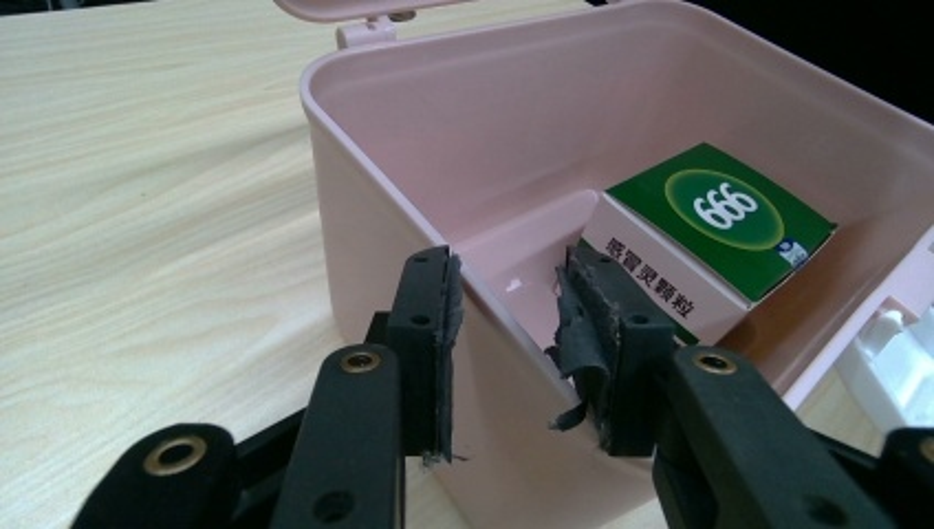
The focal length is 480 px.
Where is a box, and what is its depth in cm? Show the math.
Position in the image: (708, 232)
Edge pixels: (646, 172), (768, 293)
Size in pixels = √((768 − 646)² + (293 − 172)²) = 172 px
Actual size ≈ 7.2 cm
Distance from the camera = focal length × actual size / size in pixels = 480 × 7.2 / 172 = 20.1 cm
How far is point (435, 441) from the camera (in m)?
0.08
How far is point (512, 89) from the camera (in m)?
0.22
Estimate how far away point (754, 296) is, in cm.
18.1
